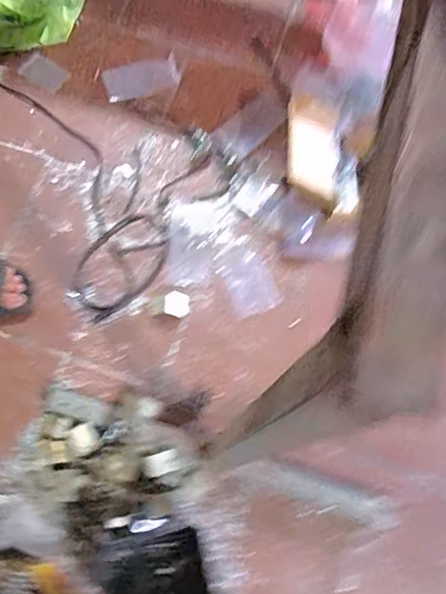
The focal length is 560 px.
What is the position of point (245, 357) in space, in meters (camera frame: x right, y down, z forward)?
(0.040, 0.114, 1.073)

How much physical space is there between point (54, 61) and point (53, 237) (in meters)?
0.45

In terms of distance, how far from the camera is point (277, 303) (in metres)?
1.11

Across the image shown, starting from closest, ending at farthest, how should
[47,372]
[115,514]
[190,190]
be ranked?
[115,514], [47,372], [190,190]

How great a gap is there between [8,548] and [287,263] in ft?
2.38

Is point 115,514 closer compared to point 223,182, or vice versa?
point 115,514

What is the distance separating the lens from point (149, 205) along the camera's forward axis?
3.857ft

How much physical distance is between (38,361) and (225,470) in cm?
40.7

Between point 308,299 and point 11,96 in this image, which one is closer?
point 308,299

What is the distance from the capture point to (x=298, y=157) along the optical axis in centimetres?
120.6

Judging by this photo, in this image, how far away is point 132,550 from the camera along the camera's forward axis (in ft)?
3.08

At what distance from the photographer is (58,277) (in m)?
1.11

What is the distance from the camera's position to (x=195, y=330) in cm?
109.4

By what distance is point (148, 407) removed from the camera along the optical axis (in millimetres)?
1020

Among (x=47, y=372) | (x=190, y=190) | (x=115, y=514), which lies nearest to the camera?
(x=115, y=514)

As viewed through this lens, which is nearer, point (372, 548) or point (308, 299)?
point (372, 548)

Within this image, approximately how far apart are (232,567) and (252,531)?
67 millimetres

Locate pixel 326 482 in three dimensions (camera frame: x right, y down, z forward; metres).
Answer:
(0.177, 0.323, 1.002)

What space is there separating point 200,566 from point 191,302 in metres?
0.47

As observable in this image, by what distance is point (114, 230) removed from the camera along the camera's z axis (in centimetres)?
115.6

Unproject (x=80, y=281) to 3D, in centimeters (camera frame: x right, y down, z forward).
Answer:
(-29.3, -3.4, 111.4)

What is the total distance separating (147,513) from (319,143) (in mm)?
818

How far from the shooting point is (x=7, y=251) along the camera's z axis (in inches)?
43.68
